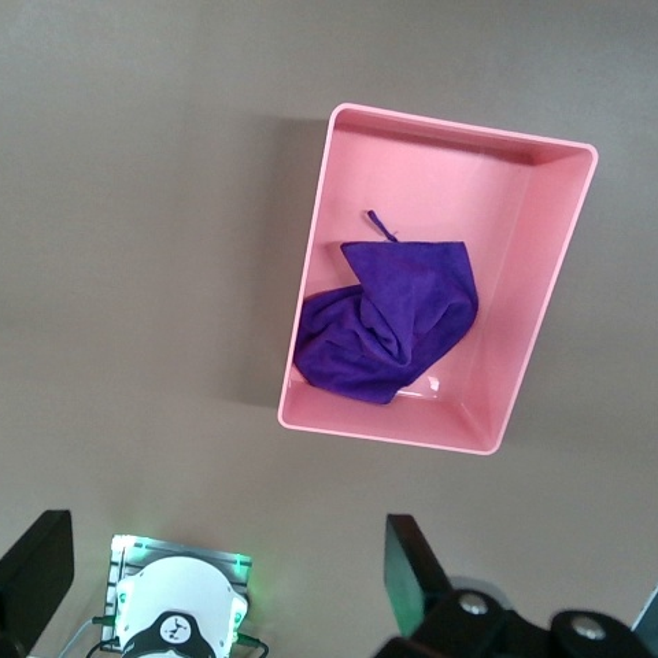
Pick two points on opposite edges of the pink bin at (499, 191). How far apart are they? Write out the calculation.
Actual span ≈ 25.1 cm
Opposite edges: (304, 262), (546, 305)
Apparent span = sqrt((546 - 304)^2 + (305 - 262)^2) = 246 px
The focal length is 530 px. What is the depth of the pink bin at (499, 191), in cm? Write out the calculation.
Depth = focal length * actual span / apparent span = 530 * 25.1 / 246 = 54.1 cm
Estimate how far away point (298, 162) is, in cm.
56.4
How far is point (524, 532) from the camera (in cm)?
72.4
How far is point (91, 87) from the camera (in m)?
0.541
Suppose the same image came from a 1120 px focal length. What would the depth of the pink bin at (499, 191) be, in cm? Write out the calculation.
Depth = focal length * actual span / apparent span = 1120 * 25.1 / 246 = 114.3 cm
